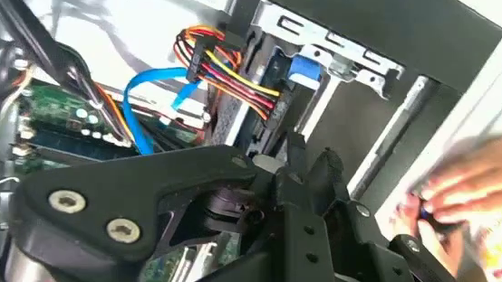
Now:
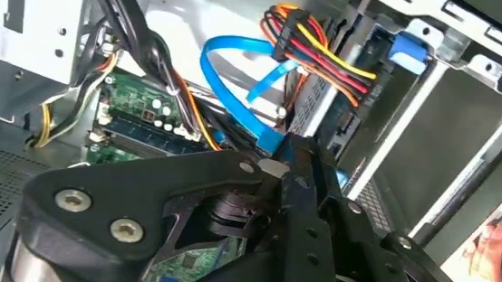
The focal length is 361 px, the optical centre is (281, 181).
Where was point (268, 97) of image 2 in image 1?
[194, 97]
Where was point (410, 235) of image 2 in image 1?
hidden
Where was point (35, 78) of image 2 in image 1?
out of view
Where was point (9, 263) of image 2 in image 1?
on the gripper
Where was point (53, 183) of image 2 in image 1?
on the gripper
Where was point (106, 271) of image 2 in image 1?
on the gripper
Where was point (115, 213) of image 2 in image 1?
on the gripper
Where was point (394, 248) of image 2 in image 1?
on the gripper
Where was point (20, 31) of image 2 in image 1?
out of view
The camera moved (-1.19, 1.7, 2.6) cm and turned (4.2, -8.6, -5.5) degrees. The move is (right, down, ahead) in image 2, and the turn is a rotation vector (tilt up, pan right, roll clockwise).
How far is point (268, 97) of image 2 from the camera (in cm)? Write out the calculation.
Same point in image 1: (194, 97)
Lens distortion: small
Without the rotation = (194, 97) rotated by (-4.2, 8.6, 5.5) degrees = (257, 121)
Disparity in y = 121 - 97 = 24 px
Pixels from centre = 121 - 181 = -60 px
Depth = (focal length * move down - pixels from centre * move ahead) / disparity = (361 * 1.7 - (-60) * 2.6) / 24 = (613.7 - (-156)) / 24 = 769.7 / 24 = 32.1 cm
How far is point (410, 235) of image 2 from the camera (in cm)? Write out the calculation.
Same point in image 1: hidden, so can't triangulate
Estimated depth ~ 20.4 cm
